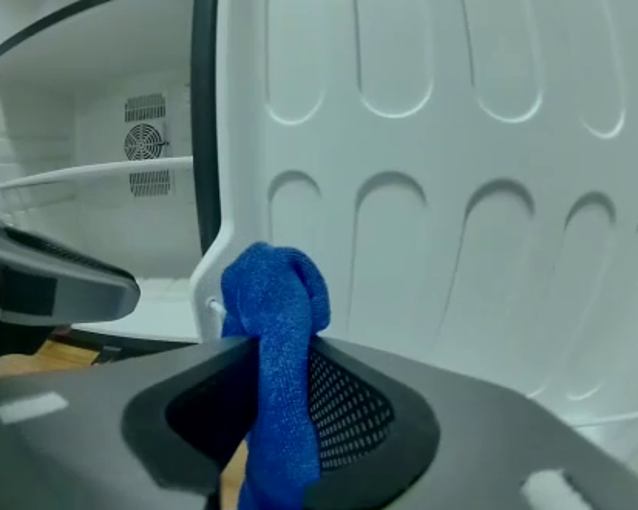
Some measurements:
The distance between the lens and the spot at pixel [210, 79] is 124 mm.
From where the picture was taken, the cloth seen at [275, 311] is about 101 mm away.
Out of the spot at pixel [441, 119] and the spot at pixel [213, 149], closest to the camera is the spot at pixel [441, 119].
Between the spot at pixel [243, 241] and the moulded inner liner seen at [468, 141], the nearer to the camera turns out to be the moulded inner liner seen at [468, 141].
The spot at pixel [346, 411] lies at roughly 79 mm from the camera.
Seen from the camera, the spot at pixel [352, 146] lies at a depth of 126 mm.
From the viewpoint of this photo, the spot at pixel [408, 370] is 75 mm away.
